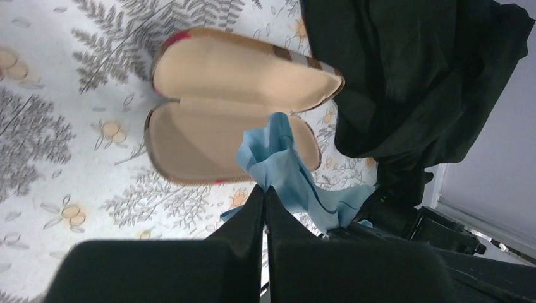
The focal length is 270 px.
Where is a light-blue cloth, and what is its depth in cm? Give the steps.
Pixel: (268, 159)
Edges: (248, 130), (352, 217)
Apparent span = sqrt((352 - 248)**2 + (217 - 130)**2) = 136 px
Actual span ~ 7.1 cm
Distance from the camera = focal length * actual span / apparent span = 270 * 7.1 / 136 = 14.1 cm
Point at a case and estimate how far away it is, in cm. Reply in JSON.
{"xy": [231, 79], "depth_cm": 20.3}
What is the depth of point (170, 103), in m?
0.190
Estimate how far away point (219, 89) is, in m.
0.208
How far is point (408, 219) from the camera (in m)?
0.411
